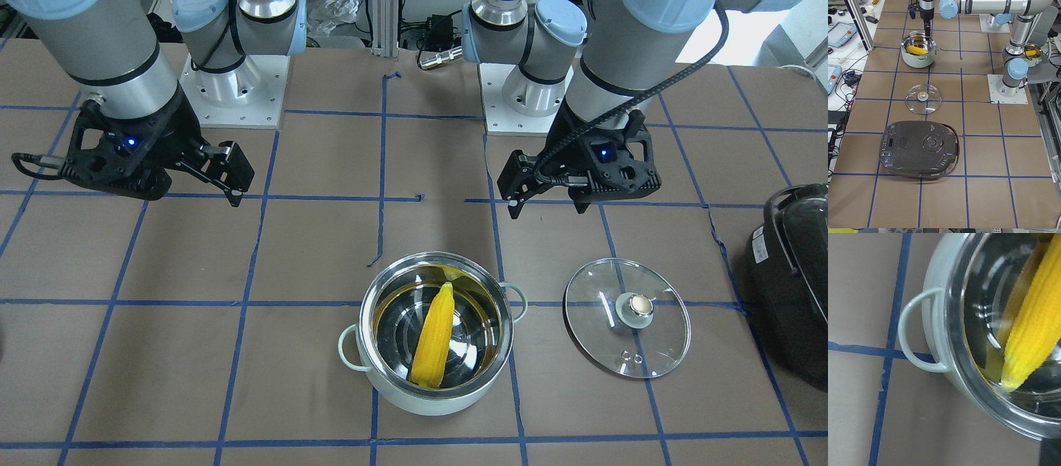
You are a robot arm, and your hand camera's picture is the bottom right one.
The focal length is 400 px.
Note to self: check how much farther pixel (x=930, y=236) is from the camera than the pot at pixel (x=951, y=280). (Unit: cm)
Pixel (x=930, y=236) is farther by 12.4 centimeters.
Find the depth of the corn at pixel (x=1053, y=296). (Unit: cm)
Around 38.2 centimeters.
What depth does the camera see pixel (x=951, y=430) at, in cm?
47.7 centimeters.
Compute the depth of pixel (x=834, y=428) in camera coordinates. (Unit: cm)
It's about 45.3 centimeters away.
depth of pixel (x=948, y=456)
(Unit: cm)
The camera is 48.2 centimeters from pixel (x=948, y=456).
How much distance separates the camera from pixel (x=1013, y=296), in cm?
Pixel (x=1013, y=296) sits about 43.2 centimeters away.
